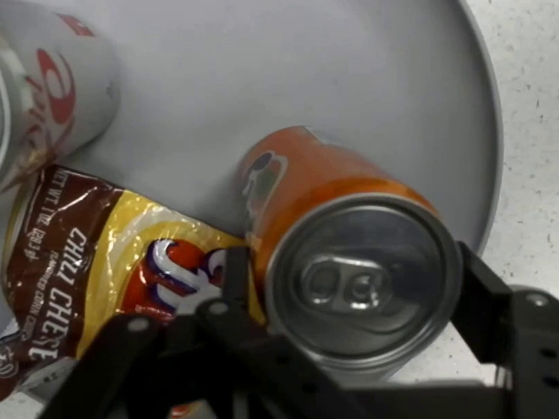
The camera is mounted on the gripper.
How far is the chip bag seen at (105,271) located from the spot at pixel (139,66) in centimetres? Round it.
9
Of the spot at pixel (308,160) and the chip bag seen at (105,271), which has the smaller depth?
spot at pixel (308,160)
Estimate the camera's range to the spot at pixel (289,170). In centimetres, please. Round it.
17
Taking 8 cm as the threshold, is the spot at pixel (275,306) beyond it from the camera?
yes
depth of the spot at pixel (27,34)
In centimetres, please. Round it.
13
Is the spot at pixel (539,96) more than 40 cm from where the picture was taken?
no
